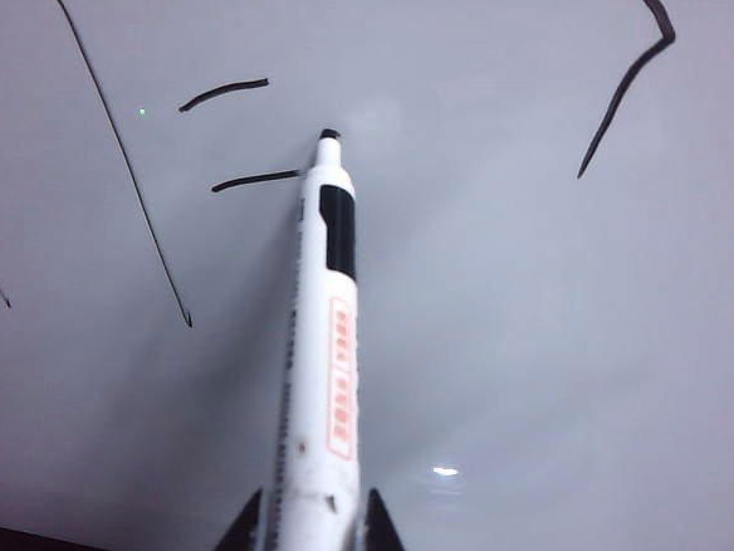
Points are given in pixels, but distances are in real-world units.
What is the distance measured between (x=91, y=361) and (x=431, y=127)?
0.207m

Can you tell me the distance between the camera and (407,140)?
161mm

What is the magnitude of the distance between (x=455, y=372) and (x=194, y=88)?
13.2 centimetres

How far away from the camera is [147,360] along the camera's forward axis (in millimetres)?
262

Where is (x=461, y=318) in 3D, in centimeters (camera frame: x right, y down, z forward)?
(3.3, 1.5, 19.6)

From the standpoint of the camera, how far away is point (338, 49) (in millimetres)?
151

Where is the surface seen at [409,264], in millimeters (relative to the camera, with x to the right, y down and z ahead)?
(14, -4, 188)

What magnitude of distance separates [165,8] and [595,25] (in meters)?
0.111

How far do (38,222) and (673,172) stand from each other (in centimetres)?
22.1

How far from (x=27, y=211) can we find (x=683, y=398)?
248mm

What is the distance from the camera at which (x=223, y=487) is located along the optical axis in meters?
0.317

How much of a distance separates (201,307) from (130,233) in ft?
0.128

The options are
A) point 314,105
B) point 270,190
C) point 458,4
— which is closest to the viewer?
point 458,4

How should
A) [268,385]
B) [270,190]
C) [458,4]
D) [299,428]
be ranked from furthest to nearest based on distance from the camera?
[268,385]
[270,190]
[458,4]
[299,428]

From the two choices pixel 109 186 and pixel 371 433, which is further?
pixel 371 433

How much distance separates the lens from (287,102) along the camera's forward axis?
0.164 meters

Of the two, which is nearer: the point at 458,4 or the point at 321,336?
the point at 321,336

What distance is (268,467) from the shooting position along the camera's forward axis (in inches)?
11.47

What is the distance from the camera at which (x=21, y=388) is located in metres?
0.309

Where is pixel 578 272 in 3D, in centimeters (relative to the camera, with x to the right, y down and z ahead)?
(6.4, -0.1, 17.3)

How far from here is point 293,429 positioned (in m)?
0.100

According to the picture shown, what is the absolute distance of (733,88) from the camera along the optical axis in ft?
0.432

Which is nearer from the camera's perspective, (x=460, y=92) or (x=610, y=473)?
(x=460, y=92)
